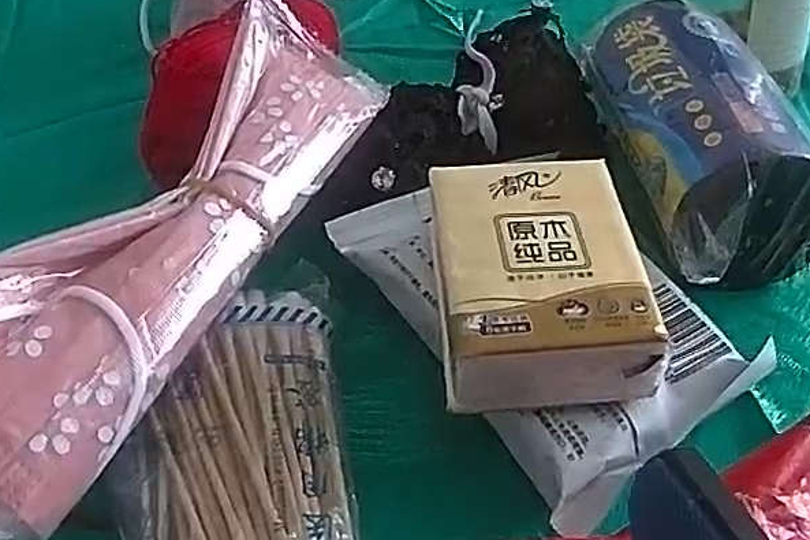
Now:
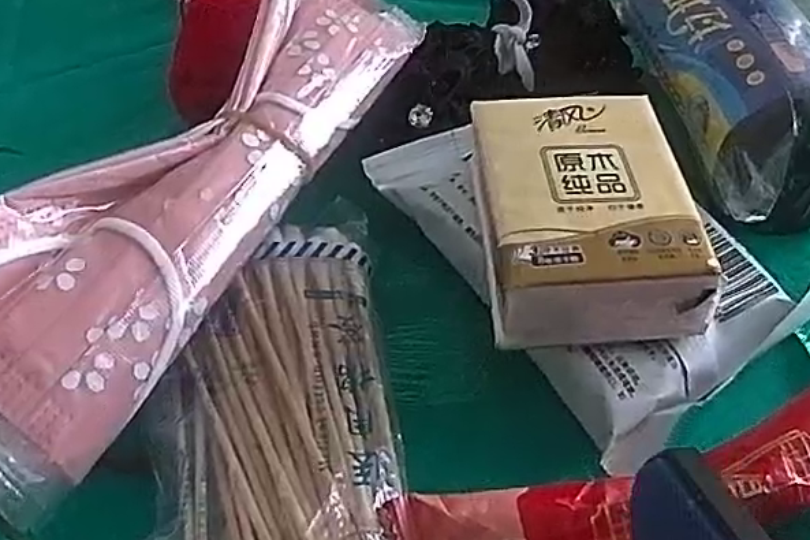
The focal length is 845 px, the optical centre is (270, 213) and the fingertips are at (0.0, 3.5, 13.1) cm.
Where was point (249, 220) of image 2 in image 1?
[211, 288]
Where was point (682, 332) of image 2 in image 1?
[631, 395]
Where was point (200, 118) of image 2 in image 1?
[166, 184]
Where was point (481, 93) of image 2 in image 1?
[441, 157]
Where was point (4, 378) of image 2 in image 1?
out of view
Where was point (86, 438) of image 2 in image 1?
[53, 498]
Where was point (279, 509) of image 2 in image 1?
out of view
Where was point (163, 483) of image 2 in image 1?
out of view
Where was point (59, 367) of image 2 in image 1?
[27, 431]
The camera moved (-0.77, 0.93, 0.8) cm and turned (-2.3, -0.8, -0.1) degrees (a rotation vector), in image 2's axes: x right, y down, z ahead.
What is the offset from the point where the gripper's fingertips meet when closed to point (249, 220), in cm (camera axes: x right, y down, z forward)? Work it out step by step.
Match in image 1: (211, 288)
Lens distortion: small
Without the rotation = (211, 288) rotated by (2.3, 0.8, 0.1) degrees = (223, 254)
Shift in y = 254 − 220 = 34 px
Pixels from centre = 254 − 213 = 41 px
Depth = (focal length × move down − pixels from centre × move ahead) / shift = (845 × 0.93 − 41 × 0.8) / 34 = (785.85 − 32.8) / 34 = 753.05 / 34 = 22.1 cm
Right of the camera = (x − centre x) × depth / focal length = (249 − 270) × 22.1 / 845 = -0.5 cm
Down from the camera = (y − centre y) × depth / focal length = (220 − 213) × 22.1 / 845 = 0.2 cm
Offset = (right, down, depth) − fingertips = (-0.5, 0.2, 22.1) − (0.0, 3.5, 13.1) = (-0.5, -3.3, 9.0) cm
Between the fingers? no
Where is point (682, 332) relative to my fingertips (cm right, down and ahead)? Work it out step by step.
Match in image 1: (631, 395)
Lens distortion: too large to triangulate
Depth ≈ 19.3 cm
Right of the camera ≈ 10.3 cm
Down from the camera ≈ 3.0 cm
Offset = (right, down, depth) − fingertips = (10.3, 3.0, 19.3) − (0.0, 3.5, 13.1) = (10.3, -0.5, 6.2) cm
Between the fingers? no
